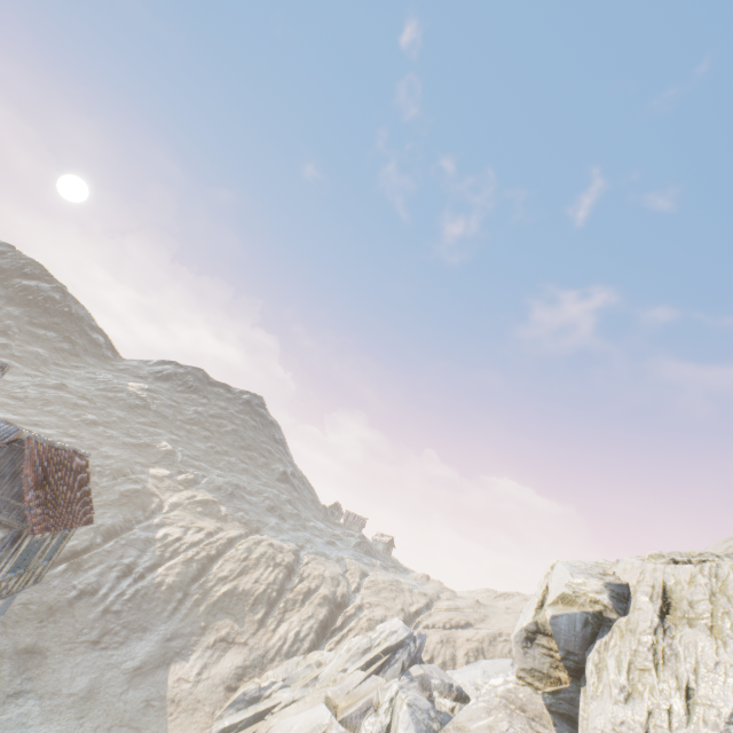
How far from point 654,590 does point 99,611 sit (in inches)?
1666

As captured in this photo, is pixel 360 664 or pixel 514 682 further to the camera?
pixel 360 664

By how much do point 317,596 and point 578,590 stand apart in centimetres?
3237

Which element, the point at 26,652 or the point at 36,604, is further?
the point at 36,604

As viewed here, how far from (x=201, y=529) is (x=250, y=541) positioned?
696 cm

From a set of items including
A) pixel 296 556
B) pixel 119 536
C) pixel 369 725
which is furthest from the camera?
pixel 296 556

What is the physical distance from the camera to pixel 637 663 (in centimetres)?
1786

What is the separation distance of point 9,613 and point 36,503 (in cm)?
2428

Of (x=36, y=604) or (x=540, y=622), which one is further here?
(x=36, y=604)

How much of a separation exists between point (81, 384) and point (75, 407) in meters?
15.4

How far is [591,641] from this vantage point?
2147 centimetres

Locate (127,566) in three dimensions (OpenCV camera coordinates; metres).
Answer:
(-24.72, 20.69, 37.94)

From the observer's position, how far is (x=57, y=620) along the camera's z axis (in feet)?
98.3

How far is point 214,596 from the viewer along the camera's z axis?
131 ft

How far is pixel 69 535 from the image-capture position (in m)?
18.9

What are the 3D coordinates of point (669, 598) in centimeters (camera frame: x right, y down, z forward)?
(1592, 1219, 1927)

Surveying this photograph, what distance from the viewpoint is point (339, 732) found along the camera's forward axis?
24.4m

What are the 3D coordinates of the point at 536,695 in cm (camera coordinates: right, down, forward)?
(1080, 2090, 2327)

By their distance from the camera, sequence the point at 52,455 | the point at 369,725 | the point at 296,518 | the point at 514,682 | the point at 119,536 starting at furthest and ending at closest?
the point at 296,518
the point at 119,536
the point at 514,682
the point at 369,725
the point at 52,455

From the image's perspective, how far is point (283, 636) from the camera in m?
37.7

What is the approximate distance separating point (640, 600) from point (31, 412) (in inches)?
3030

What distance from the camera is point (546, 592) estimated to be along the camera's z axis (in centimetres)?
2712

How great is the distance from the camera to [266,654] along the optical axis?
35.3 meters
